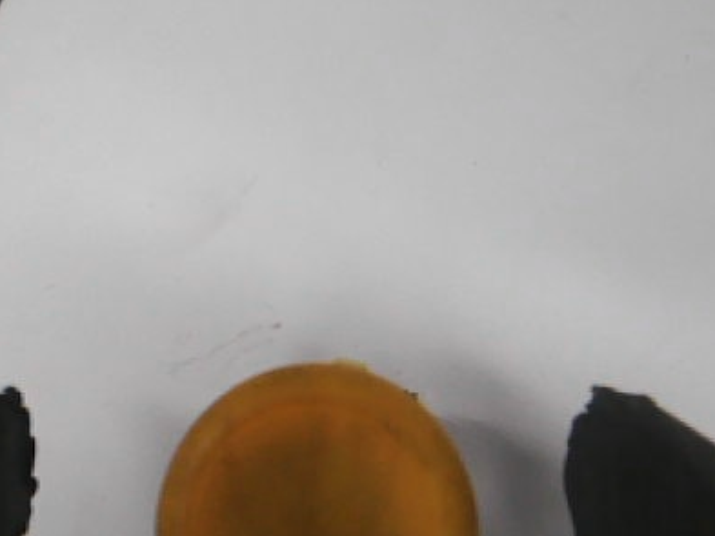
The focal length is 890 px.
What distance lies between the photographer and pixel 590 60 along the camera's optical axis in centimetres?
19.4

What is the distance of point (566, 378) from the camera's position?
18.1 cm

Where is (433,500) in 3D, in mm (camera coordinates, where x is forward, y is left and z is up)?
(105, -9, -27)

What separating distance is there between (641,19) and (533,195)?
4.6 cm

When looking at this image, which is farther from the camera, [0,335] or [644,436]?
[0,335]

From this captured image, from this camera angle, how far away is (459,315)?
184 millimetres

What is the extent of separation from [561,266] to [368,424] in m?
0.091

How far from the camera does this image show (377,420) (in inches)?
4.19

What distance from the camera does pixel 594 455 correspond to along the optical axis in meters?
0.114

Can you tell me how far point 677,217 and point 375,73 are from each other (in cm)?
7.0

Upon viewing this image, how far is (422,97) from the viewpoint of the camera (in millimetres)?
194

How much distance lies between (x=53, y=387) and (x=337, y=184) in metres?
0.074

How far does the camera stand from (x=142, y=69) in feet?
0.650

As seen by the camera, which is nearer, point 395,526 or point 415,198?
point 395,526

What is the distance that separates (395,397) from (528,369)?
0.257ft

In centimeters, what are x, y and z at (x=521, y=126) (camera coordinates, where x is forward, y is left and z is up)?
(19.2, -3.5, 3.0)

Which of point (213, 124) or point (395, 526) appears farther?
point (213, 124)

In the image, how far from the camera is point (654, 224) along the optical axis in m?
0.186

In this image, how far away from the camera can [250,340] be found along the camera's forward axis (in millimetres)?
185

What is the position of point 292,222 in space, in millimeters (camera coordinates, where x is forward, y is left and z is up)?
(190, 14, 10)
